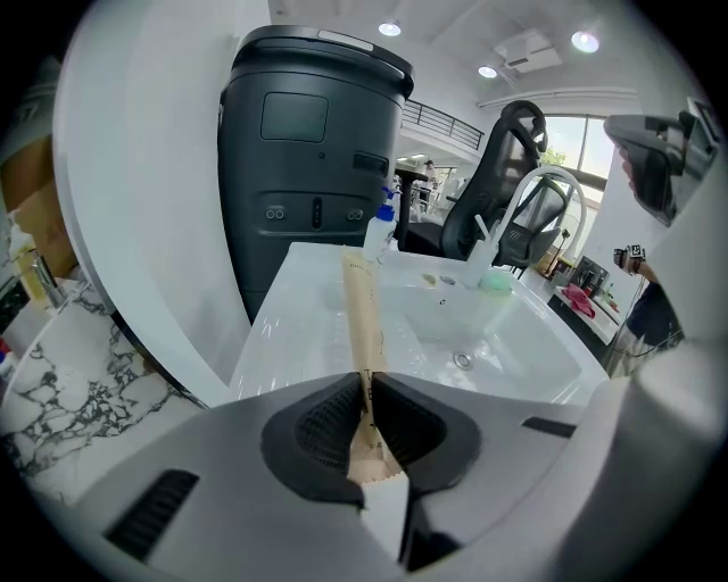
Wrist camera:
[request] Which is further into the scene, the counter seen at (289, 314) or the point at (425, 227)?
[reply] point at (425, 227)
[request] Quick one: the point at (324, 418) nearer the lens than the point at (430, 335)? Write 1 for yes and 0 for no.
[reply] 1
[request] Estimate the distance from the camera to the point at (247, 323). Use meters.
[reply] 0.508
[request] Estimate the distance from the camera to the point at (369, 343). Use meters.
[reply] 0.109
